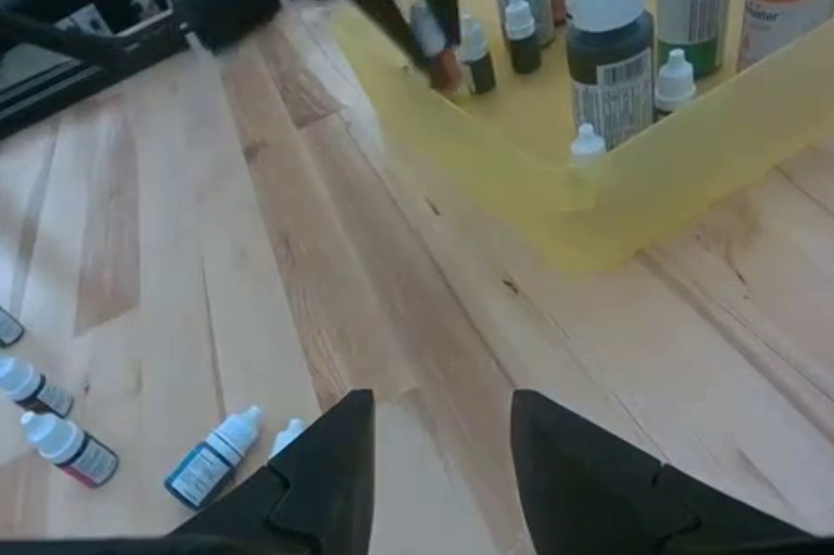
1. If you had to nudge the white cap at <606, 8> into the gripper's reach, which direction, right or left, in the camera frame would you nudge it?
left
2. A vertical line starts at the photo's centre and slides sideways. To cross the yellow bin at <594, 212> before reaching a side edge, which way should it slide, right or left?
right
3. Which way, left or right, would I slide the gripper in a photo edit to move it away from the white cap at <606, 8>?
left
